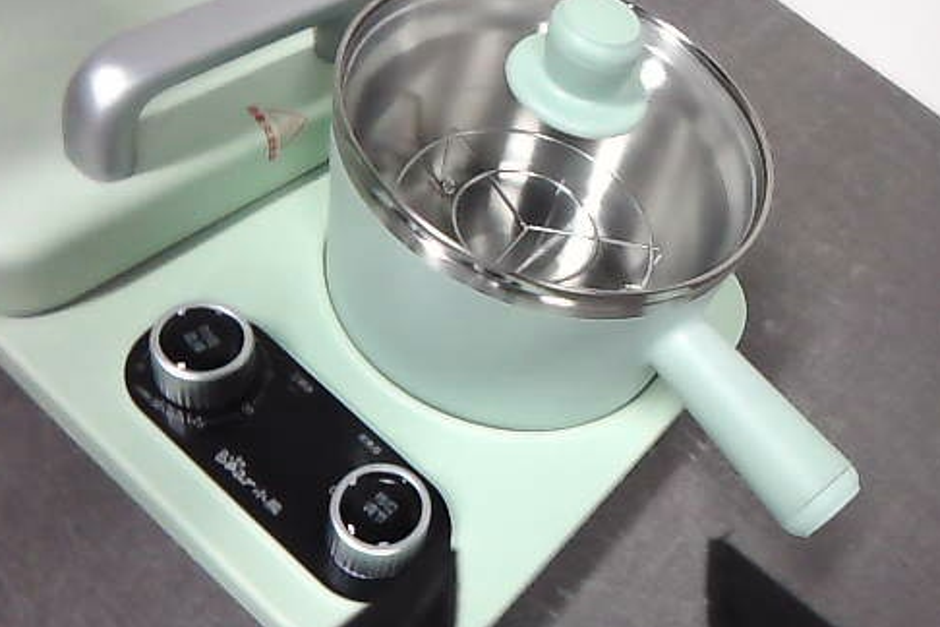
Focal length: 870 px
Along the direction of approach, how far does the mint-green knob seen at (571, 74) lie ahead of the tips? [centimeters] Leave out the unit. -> 17.9
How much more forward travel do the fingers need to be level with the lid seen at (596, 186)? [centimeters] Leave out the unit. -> 26.6
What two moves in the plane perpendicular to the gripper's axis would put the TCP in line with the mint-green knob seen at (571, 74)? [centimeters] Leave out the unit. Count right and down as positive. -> [-0.3, -5.8]
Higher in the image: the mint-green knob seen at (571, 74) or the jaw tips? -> The mint-green knob seen at (571, 74).
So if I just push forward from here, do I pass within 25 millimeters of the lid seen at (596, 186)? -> Yes.
